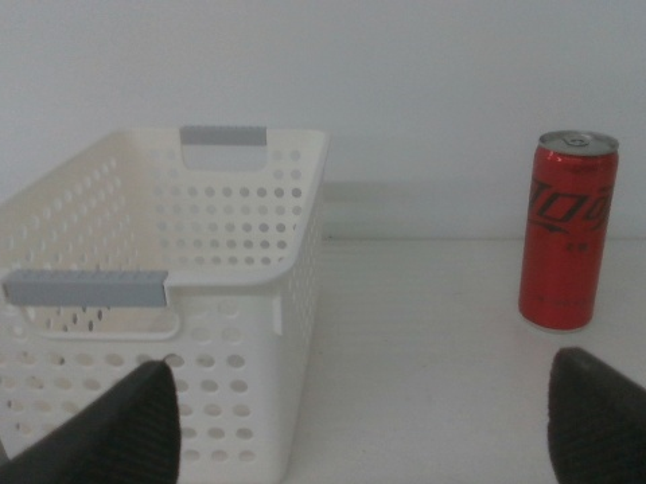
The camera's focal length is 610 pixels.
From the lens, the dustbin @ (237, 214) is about 545 millimeters away.
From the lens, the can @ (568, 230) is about 416 millimeters away.
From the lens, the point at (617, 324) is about 472 millimeters away.
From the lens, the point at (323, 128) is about 597 millimeters away.
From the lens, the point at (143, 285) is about 265 millimeters away.
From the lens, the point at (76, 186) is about 434 millimeters away.
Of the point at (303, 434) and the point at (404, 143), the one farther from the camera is the point at (404, 143).
